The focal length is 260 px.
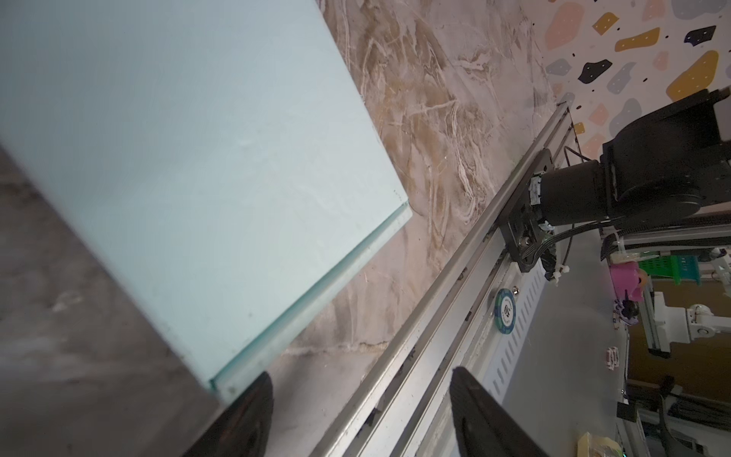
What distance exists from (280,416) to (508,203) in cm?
28.2

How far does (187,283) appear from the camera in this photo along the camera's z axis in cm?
6.7

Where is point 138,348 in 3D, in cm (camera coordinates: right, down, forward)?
(-7.9, 3.6, 9.1)

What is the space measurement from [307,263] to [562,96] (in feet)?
2.158

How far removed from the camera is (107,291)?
8.7 centimetres

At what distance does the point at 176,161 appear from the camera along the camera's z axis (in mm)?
68

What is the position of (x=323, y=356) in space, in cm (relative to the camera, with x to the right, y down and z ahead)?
(-1.9, 5.7, 13.4)

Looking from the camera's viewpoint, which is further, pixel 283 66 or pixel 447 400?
pixel 447 400

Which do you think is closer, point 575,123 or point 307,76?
point 307,76

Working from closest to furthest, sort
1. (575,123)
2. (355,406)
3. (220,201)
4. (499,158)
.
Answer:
(220,201) < (355,406) < (499,158) < (575,123)

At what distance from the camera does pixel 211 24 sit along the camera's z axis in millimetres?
77

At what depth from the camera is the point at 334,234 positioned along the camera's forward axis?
0.097 meters

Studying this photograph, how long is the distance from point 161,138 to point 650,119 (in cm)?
35.7

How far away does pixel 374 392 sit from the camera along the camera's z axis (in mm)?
152

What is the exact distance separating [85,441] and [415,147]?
217 millimetres

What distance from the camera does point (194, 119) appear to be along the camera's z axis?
7.2cm

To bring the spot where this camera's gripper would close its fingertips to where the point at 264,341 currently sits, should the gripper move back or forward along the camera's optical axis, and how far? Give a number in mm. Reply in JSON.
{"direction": "back", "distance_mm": 17}

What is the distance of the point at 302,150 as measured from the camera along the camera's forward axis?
92 millimetres

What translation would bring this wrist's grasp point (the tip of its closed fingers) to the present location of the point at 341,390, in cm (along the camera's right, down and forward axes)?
(-1.0, 2.4, 4.4)

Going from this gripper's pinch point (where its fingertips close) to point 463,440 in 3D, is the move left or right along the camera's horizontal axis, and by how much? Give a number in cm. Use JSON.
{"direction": "right", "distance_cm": 3.4}

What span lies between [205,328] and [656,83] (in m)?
0.712

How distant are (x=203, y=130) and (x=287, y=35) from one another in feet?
0.160

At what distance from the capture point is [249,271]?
0.251 feet

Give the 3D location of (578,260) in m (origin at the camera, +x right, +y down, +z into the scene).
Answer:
(0.370, 0.032, 0.437)

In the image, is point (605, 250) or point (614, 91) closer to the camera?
point (614, 91)

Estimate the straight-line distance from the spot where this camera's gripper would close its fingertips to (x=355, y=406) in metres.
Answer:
0.059

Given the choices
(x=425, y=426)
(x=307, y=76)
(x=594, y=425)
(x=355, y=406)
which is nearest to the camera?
(x=307, y=76)
